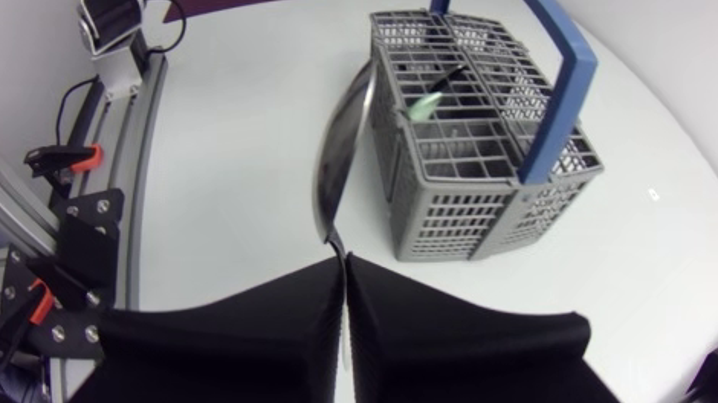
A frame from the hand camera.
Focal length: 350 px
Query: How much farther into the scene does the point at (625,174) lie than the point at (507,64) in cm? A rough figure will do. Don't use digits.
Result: ten centimetres
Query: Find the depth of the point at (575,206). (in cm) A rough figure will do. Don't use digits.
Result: thirty-three centimetres
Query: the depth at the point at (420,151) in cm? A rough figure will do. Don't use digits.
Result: twenty-one centimetres
